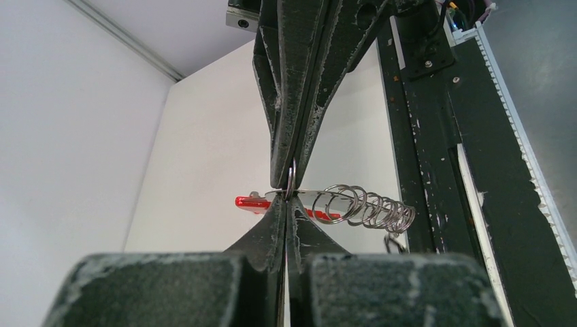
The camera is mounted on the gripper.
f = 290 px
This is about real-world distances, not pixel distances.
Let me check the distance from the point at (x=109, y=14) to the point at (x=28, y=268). 686 millimetres
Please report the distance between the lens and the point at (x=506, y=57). 413 millimetres
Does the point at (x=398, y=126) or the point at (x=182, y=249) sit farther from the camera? the point at (x=182, y=249)
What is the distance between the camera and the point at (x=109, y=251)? 729 millimetres
